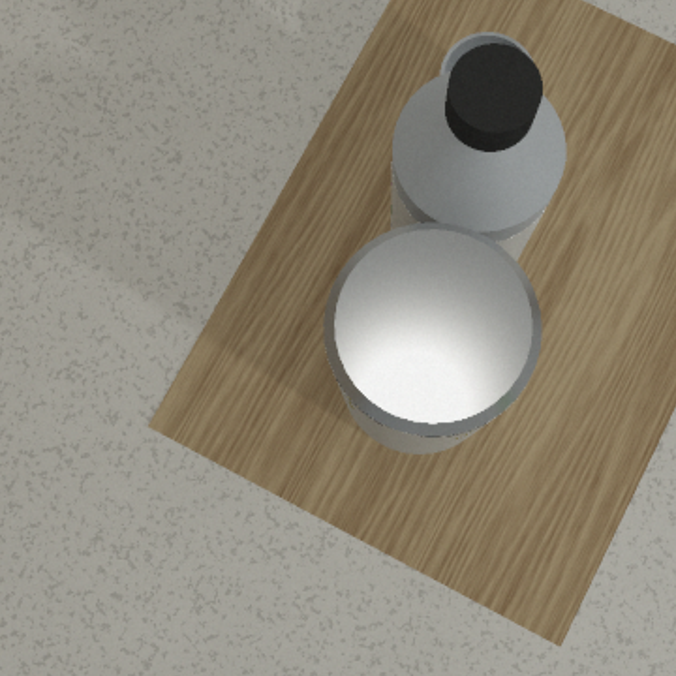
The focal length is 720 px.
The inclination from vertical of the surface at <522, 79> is 90°.
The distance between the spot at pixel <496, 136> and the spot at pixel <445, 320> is 0.060 metres.
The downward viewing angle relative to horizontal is 77°.
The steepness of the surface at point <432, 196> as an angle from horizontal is 54°.
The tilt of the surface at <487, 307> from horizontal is 0°.
